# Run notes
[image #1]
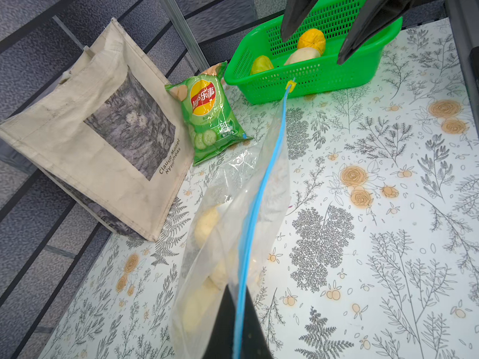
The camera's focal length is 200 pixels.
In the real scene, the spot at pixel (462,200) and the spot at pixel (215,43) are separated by 79.4 cm, point to point.
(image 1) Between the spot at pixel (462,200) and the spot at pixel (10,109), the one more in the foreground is the spot at pixel (462,200).
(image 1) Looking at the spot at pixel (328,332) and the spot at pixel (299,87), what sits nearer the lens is the spot at pixel (328,332).
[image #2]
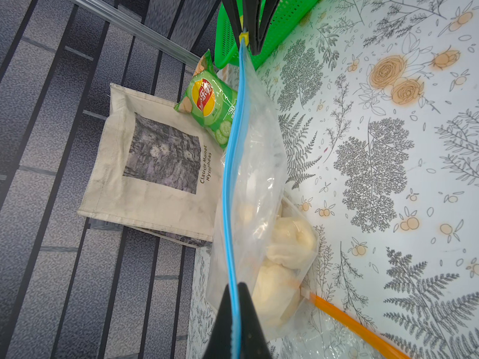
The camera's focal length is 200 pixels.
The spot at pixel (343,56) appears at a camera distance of 32.2 cm.
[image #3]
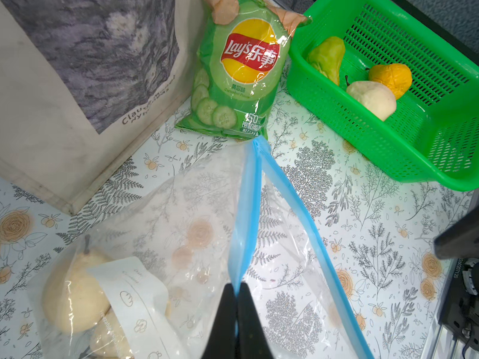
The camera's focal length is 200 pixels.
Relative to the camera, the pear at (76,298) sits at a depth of 20.7 cm.
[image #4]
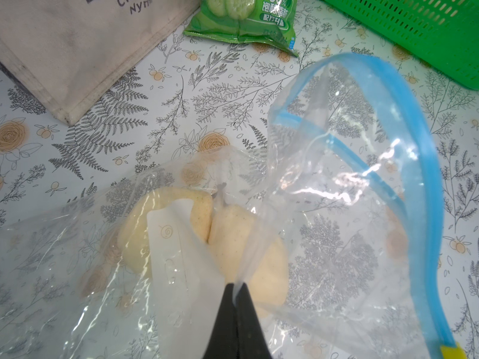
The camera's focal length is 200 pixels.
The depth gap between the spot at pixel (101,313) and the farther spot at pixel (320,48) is 11.7 cm.
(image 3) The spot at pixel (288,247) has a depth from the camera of 32.9 cm.
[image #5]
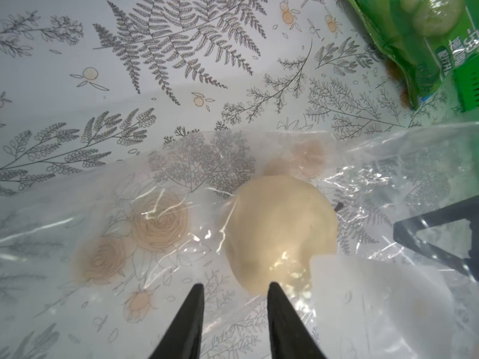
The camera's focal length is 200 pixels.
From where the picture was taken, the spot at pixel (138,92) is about 14.2 cm away.
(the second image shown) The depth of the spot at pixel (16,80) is 49.8 cm.
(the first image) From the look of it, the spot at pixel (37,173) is 43.4 cm from the camera.
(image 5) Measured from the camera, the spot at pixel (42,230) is 11.9 cm away.
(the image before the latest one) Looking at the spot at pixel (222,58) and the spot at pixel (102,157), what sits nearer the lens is the spot at pixel (102,157).
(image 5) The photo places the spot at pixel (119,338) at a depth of 13.2 cm.
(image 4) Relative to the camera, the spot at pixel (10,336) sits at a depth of 18.4 cm.
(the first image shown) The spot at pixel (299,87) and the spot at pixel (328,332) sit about 44.5 cm from each other.
